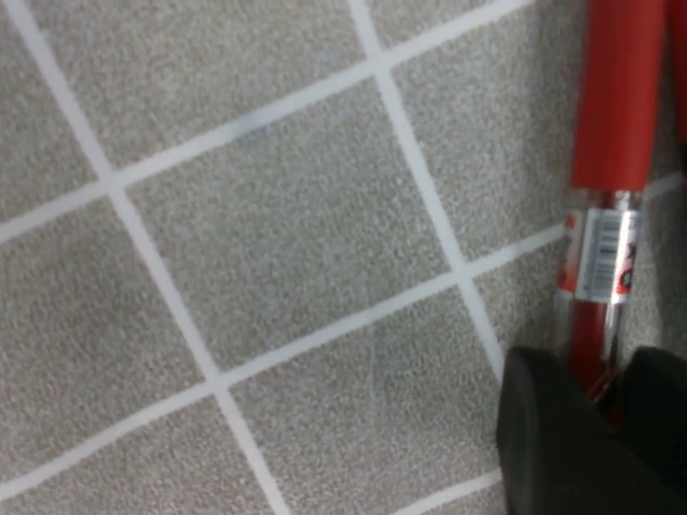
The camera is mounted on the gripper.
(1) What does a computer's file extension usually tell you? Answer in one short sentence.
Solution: It usually tells you what type of file it is.
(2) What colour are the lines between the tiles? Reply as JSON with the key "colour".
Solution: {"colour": "white"}
(3) Distance of the point at (x=130, y=246) from the lens? Report lengths in centimeters. Leave out the unit.
Solution: 11.1
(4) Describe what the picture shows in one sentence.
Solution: A slim red object with a clear section and a barcode label is near dark gripper fingers, over a grey tiled surface with pale lines.
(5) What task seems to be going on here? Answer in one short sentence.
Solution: A gripper seems to be holding or picking up a slim red object.
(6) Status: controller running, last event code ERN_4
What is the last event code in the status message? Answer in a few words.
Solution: ERN_4
(7) Report the depth value at the spot located at (x=612, y=97). Report lengths in centimeters. Leave out the unit.
Solution: 10.3
